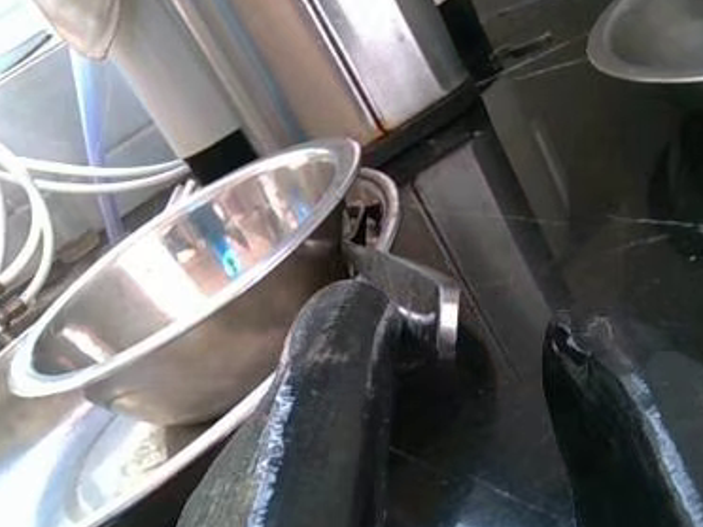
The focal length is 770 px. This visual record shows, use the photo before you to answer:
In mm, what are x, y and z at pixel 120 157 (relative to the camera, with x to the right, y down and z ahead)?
(-169, -76, 559)

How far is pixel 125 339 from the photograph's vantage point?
26.4 cm

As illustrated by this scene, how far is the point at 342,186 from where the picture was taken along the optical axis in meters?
0.212

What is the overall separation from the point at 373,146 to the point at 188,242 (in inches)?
4.91

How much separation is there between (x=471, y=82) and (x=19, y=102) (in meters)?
0.337

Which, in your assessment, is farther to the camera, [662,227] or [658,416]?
[662,227]

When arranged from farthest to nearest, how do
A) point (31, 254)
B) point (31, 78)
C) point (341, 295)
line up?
point (31, 78) > point (31, 254) > point (341, 295)

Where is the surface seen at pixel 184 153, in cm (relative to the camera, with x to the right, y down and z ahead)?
(-10.2, -6.6, 46.9)

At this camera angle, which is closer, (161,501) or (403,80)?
(161,501)

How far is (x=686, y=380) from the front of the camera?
6.7 centimetres

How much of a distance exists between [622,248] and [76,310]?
0.592 feet

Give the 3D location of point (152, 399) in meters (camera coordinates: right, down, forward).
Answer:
(-0.058, 0.040, 0.219)

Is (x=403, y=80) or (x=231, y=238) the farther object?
(x=403, y=80)

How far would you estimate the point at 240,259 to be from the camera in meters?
0.280

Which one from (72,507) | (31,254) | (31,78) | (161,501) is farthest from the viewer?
(31,78)

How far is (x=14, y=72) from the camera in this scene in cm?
55.4

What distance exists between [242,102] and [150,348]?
0.194m

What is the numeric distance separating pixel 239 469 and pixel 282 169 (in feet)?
0.732

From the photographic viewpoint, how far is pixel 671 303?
17.0cm

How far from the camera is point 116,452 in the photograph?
251 millimetres

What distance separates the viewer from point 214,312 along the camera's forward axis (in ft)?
0.647

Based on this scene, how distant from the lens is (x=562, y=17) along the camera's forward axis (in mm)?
427

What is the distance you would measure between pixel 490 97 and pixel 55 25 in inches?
9.44
